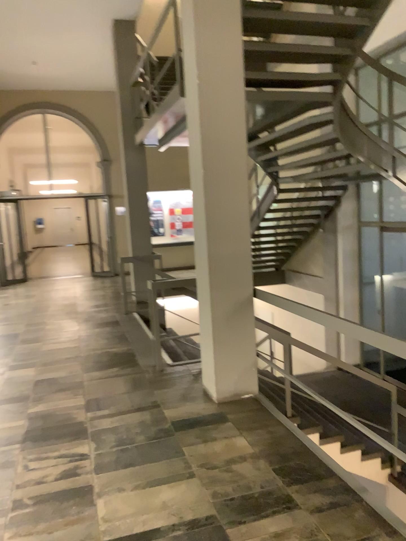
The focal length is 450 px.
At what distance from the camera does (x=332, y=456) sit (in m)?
2.66

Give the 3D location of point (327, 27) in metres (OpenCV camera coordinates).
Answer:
(1.17, -2.21, 4.21)

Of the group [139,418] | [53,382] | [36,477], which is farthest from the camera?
[53,382]

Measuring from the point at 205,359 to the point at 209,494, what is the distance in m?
1.33

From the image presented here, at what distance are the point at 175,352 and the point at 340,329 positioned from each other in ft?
8.32

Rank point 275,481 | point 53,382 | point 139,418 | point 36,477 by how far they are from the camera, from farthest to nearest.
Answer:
point 53,382, point 139,418, point 36,477, point 275,481

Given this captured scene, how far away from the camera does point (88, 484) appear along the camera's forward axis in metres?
2.62

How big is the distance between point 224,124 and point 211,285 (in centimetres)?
126

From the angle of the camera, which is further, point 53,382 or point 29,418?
point 53,382

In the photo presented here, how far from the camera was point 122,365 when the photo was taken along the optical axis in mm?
4668

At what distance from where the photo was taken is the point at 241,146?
11.5 feet

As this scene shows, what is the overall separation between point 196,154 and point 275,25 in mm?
1656

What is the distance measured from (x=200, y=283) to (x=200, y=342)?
50cm

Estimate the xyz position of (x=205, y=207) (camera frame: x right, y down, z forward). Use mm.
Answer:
(24, -455, 3576)

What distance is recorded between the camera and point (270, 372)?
3637mm

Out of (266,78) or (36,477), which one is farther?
(266,78)

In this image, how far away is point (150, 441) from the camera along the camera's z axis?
308 centimetres

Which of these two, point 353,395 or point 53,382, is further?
point 53,382

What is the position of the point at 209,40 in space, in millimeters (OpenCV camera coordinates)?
(54, -1670, 3363)

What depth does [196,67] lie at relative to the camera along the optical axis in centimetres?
337

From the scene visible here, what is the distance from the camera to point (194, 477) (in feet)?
8.63

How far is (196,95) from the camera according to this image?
134 inches

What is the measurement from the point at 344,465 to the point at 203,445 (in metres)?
0.91
